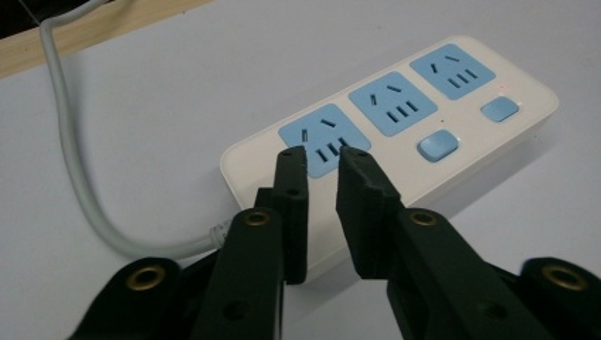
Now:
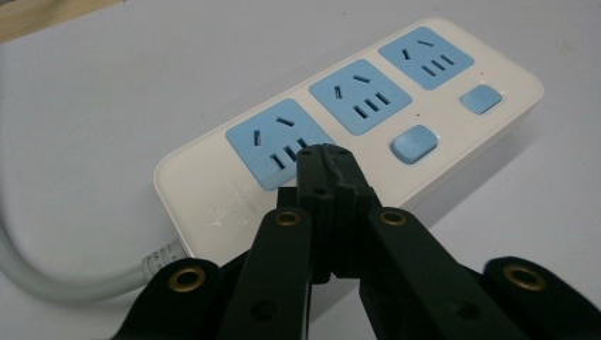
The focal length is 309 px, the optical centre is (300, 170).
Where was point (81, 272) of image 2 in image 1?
[155, 239]
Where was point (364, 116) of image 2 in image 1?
[396, 121]
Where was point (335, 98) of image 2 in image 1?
[370, 104]
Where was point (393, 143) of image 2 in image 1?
[419, 144]
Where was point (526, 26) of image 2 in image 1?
[550, 42]
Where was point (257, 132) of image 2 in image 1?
[304, 130]
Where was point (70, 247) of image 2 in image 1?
[146, 219]
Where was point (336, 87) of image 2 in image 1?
[372, 95]
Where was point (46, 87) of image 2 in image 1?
[121, 86]
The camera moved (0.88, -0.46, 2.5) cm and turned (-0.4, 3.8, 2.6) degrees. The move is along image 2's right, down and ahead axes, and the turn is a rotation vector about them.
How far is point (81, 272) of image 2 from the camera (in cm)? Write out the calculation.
Match in image 1: (155, 239)
Lens distortion: small
With the camera's turn undone = (155, 239) rotated by (0.4, -3.8, -2.6) degrees = (133, 246)
Disparity in x = 133 − 81 = 52 px
Pixels from centre = 133 − 300 = -167 px
Depth = (focal length × move right − pixels from centre × move ahead) ÷ disparity = (309 × 0.88 − (-167) × 2.5) ÷ 52 = (271.92 − (-417.5)) ÷ 52 = 689.42 ÷ 52 = 13.3 cm
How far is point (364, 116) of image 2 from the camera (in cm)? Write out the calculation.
Match in image 1: (396, 121)
Lens distortion: small
With the camera's turn undone = (396, 121) rotated by (0.4, -3.8, -2.6) degrees = (372, 116)
Disparity in x = 372 − 364 = 8 px, too small to triangulate
Depth by eye ≈ 12.9 cm
